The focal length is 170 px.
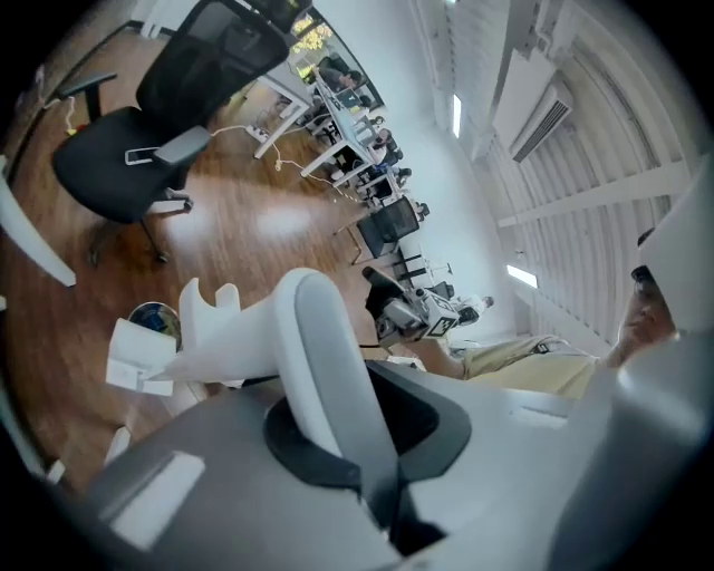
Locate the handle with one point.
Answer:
[318,357]

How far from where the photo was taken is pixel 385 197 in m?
3.239

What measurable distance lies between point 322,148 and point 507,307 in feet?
17.414

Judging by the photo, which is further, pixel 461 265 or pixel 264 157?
pixel 461 265

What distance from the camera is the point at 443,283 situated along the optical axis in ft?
11.461

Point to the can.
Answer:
(153, 321)

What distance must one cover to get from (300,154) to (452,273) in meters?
3.872

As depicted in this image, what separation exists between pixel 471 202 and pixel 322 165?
3.456m

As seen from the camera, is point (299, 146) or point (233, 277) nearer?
point (233, 277)

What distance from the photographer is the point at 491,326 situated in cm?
354.3

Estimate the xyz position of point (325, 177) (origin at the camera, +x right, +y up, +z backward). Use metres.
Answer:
(-0.522, 1.550, -2.299)

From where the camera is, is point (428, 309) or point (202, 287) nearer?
point (428, 309)

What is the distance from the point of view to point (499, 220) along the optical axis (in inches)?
127.47

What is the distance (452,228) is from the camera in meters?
3.661

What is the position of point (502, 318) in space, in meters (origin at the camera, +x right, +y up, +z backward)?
(3.571, -0.959, -3.434)

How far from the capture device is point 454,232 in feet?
11.996

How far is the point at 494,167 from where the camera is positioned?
9.191ft

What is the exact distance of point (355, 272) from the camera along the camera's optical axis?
2308 mm

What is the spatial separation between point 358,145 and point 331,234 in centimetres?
112.8
